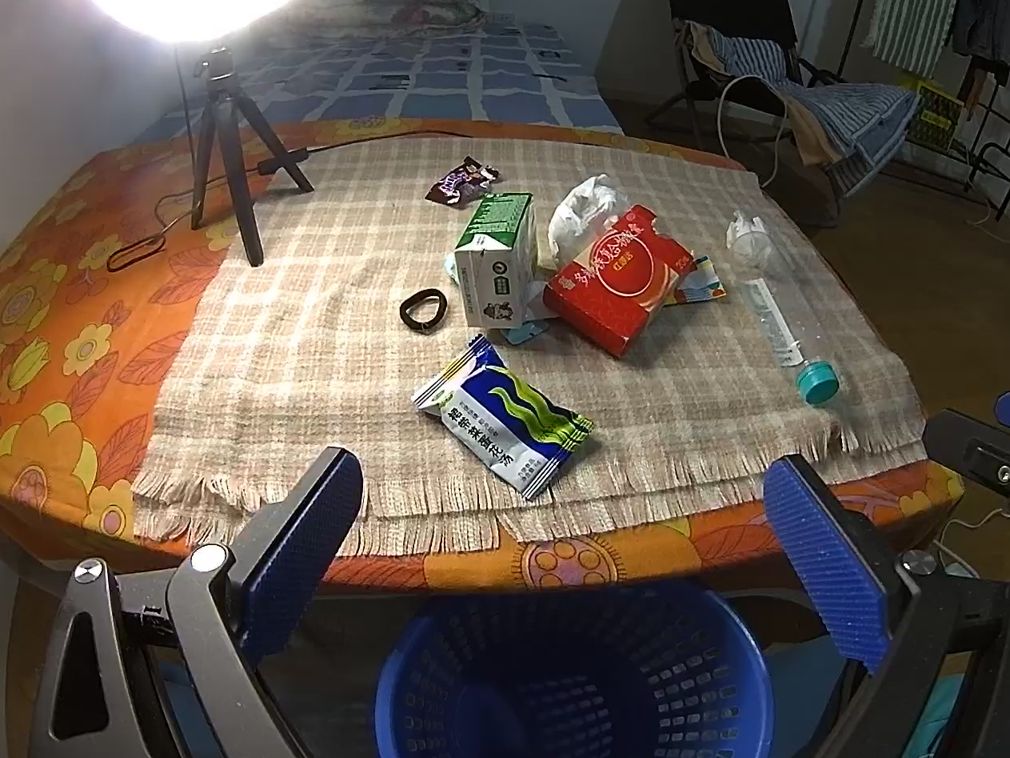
Looking through the camera, which side of the snack packet at pixel [523, 437] does the bottle at pixel [767, 289] sit on, left or right?
right
Sweeping your gaze up the frame from its lower edge, which would you notice first, the bottle at pixel [767, 289] or the snack packet at pixel [523, 437]?
the snack packet
If I tell a helper to swap the bottle at pixel [767, 289] with the snack packet at pixel [523, 437], in which direction would they carry the bottle at pixel [767, 289] across the image, right or left?
left
